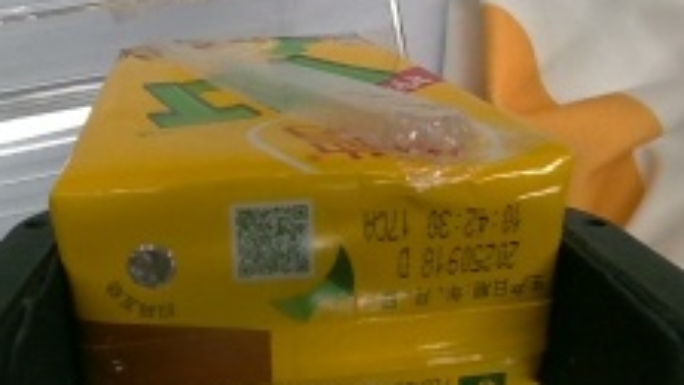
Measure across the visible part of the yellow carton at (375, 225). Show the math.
Physical size ≈ 6.2 cm
Edge pixels: (62, 260), (565, 205)
Size in the image = √((565 − 62)² + (260 − 205)²) = 506 px
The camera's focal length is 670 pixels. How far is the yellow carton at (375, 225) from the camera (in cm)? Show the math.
Distance = focal length × physical size / size in the image = 670 × 6.2 / 506 = 8.2 cm
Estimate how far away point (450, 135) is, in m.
0.088
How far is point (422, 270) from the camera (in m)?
0.083
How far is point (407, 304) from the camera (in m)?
0.084
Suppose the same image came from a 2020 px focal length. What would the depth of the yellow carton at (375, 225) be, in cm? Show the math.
Distance = focal length × physical size / size in the image = 2020 × 6.2 / 506 = 24.8 cm
